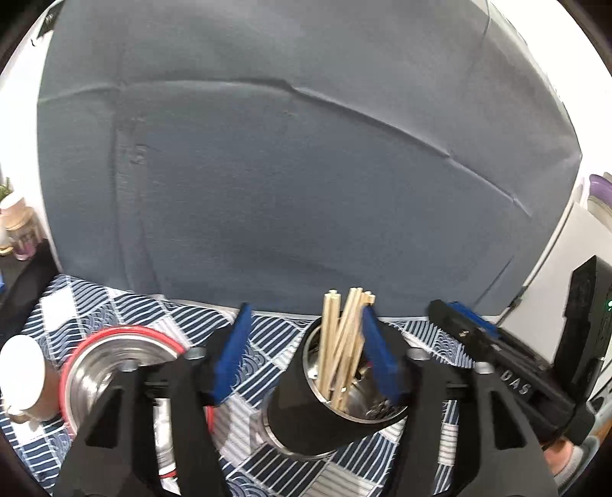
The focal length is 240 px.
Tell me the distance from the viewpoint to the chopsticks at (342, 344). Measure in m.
0.189 m.
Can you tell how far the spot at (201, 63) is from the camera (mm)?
156 mm.
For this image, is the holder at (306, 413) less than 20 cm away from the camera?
Yes.
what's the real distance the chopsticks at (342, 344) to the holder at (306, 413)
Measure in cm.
6.9 cm.
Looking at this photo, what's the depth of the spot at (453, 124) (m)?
0.221 m.
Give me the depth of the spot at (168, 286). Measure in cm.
30.8 cm.
